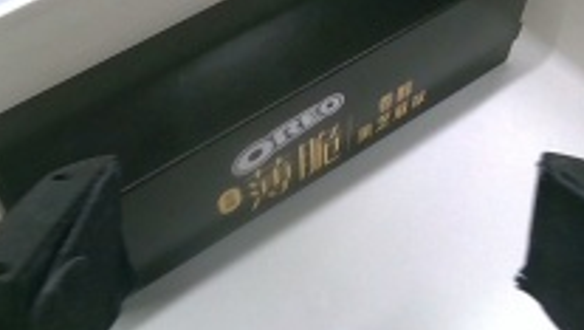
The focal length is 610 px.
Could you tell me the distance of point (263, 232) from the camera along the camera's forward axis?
0.702 ft

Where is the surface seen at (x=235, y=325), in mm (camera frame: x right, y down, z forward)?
(-18, 52, 197)

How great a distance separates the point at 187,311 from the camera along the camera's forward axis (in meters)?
0.20

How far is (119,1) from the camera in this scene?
0.600 ft

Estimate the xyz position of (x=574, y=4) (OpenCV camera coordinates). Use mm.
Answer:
(104, -59, 228)

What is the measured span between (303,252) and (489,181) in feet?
0.23

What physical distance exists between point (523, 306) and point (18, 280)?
0.17 meters

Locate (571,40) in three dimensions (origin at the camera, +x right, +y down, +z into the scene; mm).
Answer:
(107, -48, 238)

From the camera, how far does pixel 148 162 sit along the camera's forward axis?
0.558ft

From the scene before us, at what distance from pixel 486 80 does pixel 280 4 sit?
9.5 cm

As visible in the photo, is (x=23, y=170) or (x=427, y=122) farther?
(x=427, y=122)

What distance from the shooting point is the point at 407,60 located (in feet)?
0.67

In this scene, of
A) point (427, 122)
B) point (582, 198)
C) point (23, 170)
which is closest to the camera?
point (582, 198)

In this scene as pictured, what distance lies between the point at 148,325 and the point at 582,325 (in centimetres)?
14.1

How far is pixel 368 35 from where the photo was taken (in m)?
0.19

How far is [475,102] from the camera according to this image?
0.786 ft

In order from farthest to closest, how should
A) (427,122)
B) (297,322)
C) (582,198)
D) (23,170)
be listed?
(427,122) > (297,322) > (23,170) > (582,198)

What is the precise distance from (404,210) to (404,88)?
42 mm

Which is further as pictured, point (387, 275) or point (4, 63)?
point (387, 275)

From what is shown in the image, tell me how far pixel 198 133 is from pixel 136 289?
62mm

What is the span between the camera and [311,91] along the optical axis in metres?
0.18

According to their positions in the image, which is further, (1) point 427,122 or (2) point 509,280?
(1) point 427,122

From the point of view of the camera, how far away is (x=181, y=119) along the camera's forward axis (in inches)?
6.98
